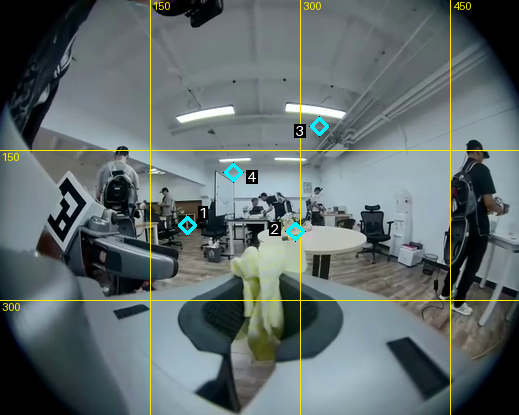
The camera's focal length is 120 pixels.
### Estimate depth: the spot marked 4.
19.2 ft

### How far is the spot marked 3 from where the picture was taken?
10.3 ft

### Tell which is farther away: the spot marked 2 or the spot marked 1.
the spot marked 1

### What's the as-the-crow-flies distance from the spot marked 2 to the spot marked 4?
17.5 ft

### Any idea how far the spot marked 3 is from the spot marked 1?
22.8 ft

